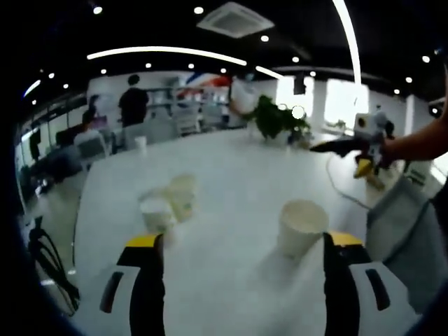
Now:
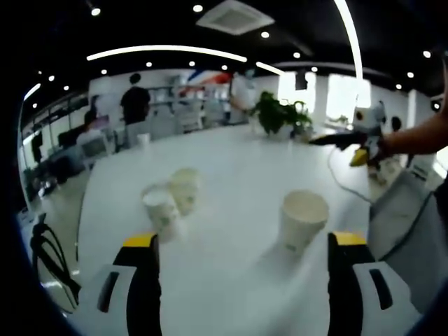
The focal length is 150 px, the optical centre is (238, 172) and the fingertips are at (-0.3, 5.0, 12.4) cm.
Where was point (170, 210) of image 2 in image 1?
[168, 218]
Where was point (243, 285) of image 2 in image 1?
[242, 292]
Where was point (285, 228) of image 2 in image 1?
[283, 237]
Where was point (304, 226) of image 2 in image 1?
[302, 236]
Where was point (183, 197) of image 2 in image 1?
[180, 204]
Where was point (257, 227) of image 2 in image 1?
[254, 234]
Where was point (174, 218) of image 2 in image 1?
[172, 226]
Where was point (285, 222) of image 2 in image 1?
[283, 232]
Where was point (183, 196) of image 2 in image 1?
[181, 203]
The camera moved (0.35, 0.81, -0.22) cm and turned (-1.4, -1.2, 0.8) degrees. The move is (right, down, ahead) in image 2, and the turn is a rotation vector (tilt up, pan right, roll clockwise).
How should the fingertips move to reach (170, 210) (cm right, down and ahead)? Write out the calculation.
Match in image 1: (168, 218)
Lens distortion: too large to triangulate
Depth ≈ 22.8 cm
Right of the camera ≈ -11.4 cm
Down from the camera ≈ 6.5 cm
Offset = (right, down, depth) - fingertips = (-11.4, 6.5, 22.8) - (-0.3, 5.0, 12.4) = (-11.1, 1.5, 10.4) cm
Between the fingers? no
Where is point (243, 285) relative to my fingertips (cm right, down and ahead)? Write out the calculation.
Match in image 1: (242, 292)
Lens distortion: too large to triangulate
Depth ≈ 17.0 cm
Right of the camera ≈ 0.8 cm
Down from the camera ≈ 16.4 cm
Offset = (right, down, depth) - fingertips = (0.8, 16.4, 17.0) - (-0.3, 5.0, 12.4) = (1.1, 11.4, 4.6) cm
Between the fingers? no
